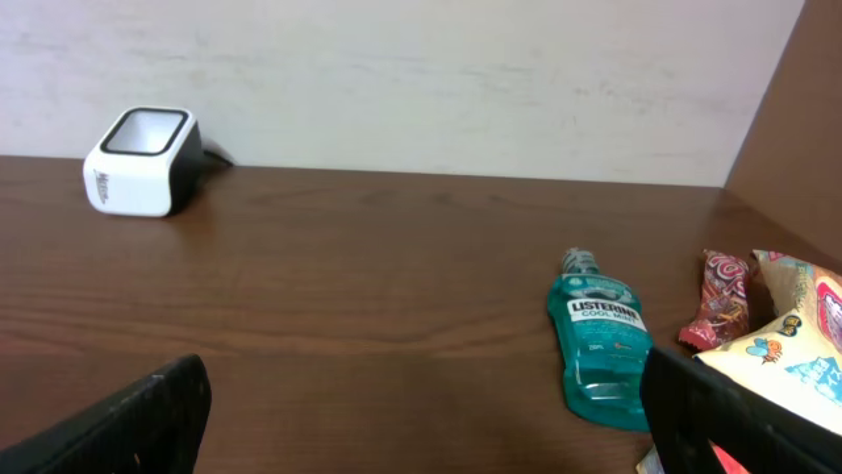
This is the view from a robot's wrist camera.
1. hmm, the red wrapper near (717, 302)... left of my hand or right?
right
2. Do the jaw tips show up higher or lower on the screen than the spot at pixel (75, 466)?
higher
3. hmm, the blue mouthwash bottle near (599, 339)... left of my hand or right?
right
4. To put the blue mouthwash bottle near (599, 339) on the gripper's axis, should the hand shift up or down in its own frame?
down
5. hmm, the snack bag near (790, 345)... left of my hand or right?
right
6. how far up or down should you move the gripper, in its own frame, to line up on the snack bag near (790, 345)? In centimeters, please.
down by 10.6
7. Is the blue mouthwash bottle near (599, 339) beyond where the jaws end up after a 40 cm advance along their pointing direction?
no
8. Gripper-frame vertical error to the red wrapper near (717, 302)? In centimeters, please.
down by 14.4
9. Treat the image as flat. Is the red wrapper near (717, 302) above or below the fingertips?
above
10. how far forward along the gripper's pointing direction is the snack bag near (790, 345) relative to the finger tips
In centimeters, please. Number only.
14.7
